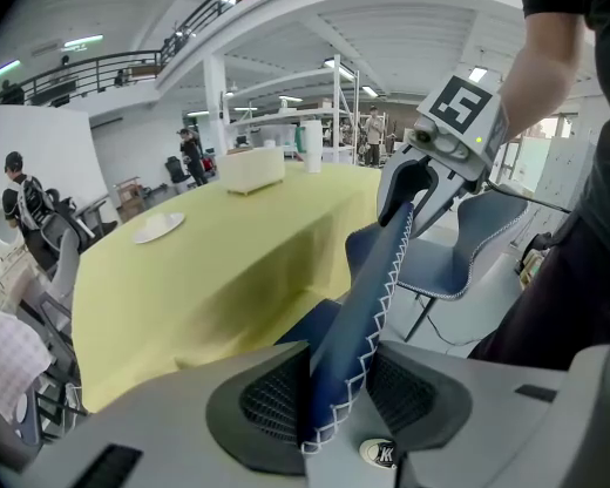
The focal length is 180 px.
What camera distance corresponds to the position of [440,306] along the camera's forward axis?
988mm

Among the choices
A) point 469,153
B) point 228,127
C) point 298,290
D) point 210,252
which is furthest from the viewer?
point 228,127

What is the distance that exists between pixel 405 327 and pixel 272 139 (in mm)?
2646

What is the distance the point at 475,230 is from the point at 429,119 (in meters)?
0.525

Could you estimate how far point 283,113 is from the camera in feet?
6.429

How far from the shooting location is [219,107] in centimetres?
237.0

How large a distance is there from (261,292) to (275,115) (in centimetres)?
247.2

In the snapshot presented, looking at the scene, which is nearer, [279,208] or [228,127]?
[279,208]

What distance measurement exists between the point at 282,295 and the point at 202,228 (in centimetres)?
25.2

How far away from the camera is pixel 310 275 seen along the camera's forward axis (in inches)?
17.13

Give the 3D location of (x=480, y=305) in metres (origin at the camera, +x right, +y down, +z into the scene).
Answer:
(1.305, 0.463, 0.898)

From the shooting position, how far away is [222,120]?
8.214 ft

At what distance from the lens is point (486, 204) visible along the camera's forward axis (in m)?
0.429

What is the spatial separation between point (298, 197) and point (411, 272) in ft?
1.777

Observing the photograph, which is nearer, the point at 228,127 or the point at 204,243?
the point at 204,243

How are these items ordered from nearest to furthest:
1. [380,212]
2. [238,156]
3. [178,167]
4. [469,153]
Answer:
[469,153] < [380,212] < [238,156] < [178,167]

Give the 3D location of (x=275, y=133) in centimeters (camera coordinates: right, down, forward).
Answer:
(-45.4, -154.7, 229.6)

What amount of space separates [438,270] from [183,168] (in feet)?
22.955

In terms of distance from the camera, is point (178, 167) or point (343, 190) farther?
point (178, 167)

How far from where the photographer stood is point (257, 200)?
0.526 meters

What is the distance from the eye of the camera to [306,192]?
0.548 meters

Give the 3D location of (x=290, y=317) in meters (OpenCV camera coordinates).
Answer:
(-0.040, 0.181, 0.421)

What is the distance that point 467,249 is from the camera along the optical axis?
0.442 metres
